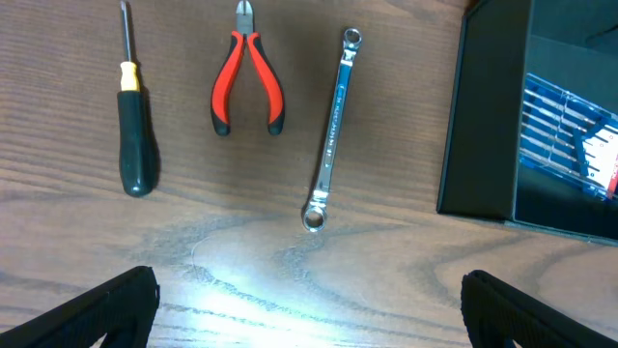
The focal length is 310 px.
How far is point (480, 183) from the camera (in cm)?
21.7
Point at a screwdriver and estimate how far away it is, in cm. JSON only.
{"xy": [138, 148], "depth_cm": 21.8}
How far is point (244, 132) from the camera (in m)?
0.25
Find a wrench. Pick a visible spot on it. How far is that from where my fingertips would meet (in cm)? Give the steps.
Where the fingertips would meet: pixel (308, 285), depth: about 9.5 cm
Wrench: pixel (314, 211), depth: about 24.5 cm
Ahead = object depth - fingertip depth = 24.5 - 9.5 = 15.0 cm
Right of the fingertips: about 0.3 cm
Down from the fingertips: about -0.5 cm
Distance = sqrt(ahead^2 + right^2 + down^2) = sqrt(15.0^2 + 0.3^2 + (-0.5)^2) = 15.0 cm
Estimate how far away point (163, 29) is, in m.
0.24
